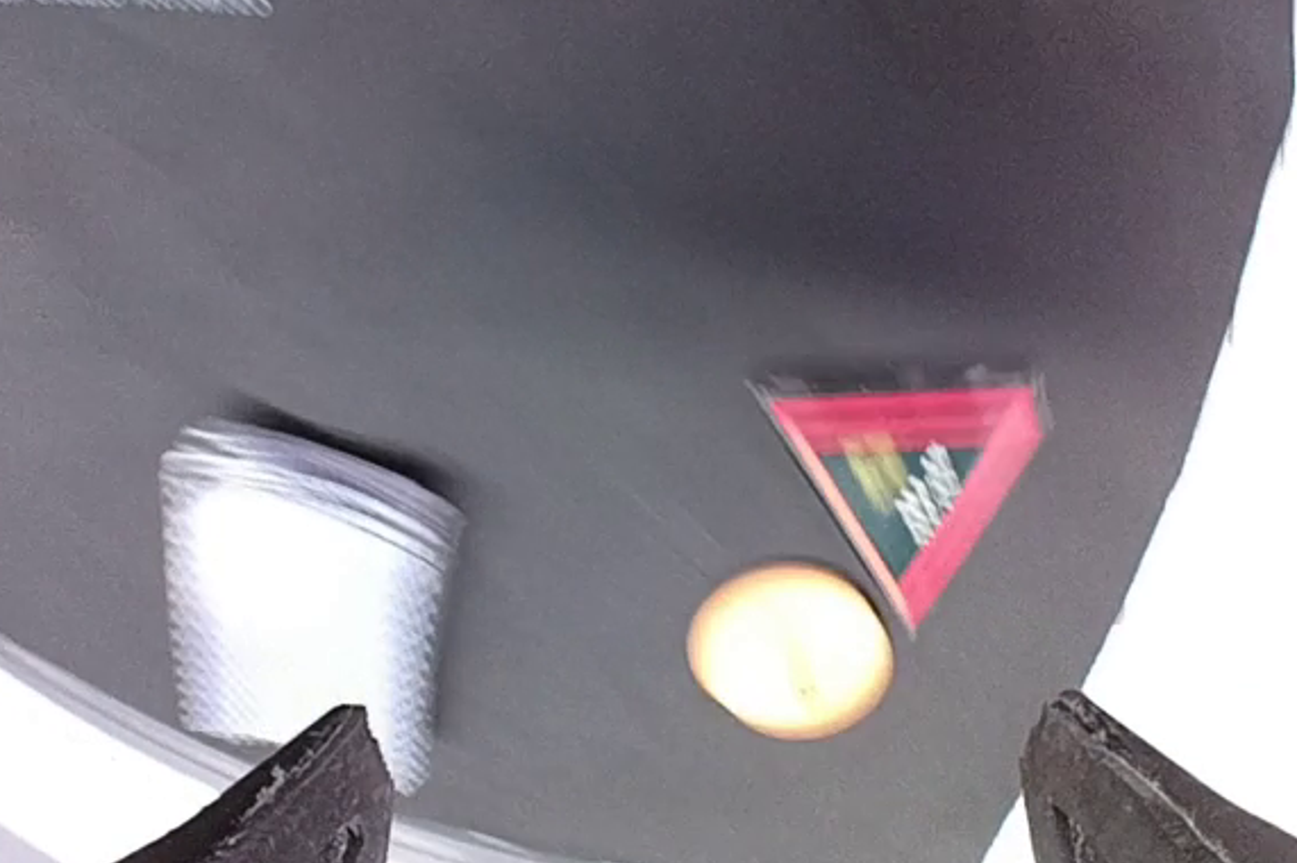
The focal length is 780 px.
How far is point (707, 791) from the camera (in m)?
0.204
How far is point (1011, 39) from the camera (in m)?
0.156
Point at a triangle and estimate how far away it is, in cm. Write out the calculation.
Pixel: (911, 453)
Edges: (830, 509), (1033, 375)
Apparent size = √((1033 - 830)² + (509 - 375)²) = 243 px
Physical size ≈ 5.8 cm
Distance from the camera = focal length · physical size / apparent size = 780 · 5.8 / 243 = 18.6 cm
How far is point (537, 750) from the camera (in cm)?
20.0
